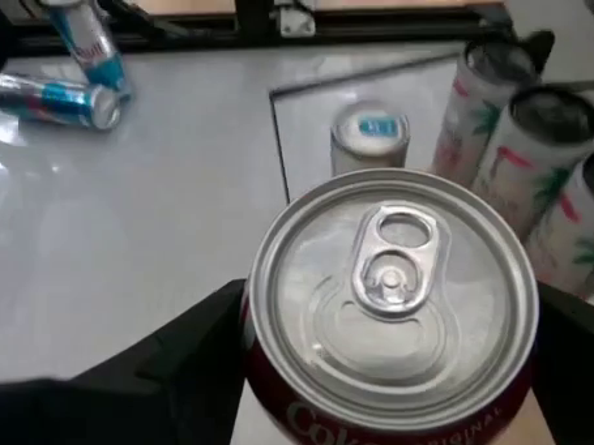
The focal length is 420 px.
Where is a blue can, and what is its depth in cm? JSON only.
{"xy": [59, 102], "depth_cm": 49.0}
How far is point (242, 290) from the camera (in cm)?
9.6
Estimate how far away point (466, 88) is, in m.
0.284
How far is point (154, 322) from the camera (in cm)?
38.5
